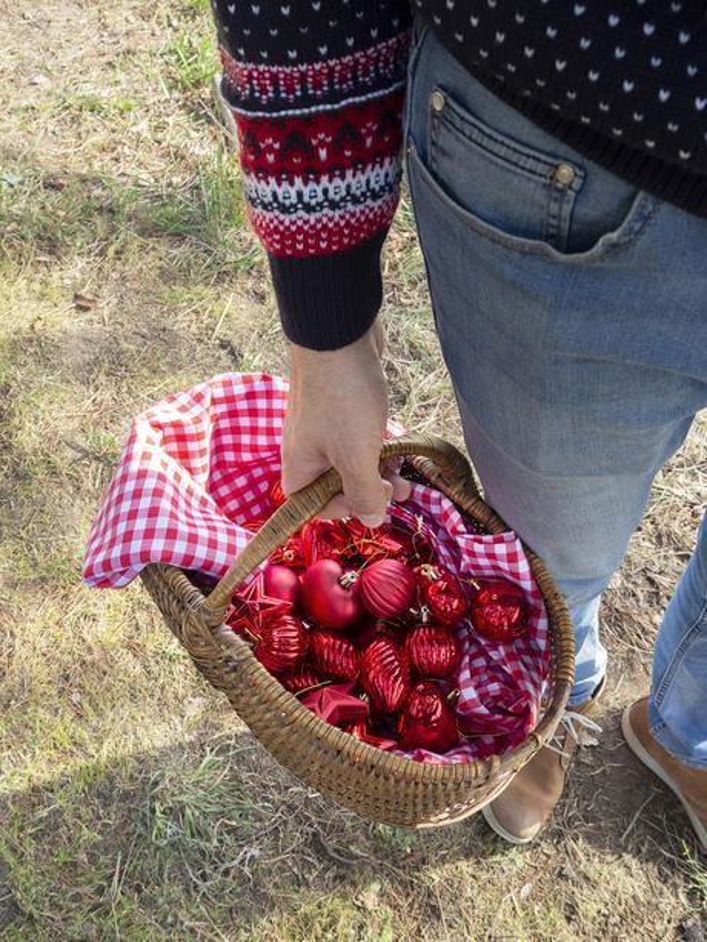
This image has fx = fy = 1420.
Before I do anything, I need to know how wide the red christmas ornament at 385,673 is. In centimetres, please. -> 5.0
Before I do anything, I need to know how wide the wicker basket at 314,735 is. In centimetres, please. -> 38.9
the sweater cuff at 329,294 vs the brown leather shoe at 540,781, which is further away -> brown leather shoe
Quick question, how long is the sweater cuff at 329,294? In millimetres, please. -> 106
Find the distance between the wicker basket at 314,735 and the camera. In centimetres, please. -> 129.5
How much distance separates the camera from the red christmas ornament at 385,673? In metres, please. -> 1.433
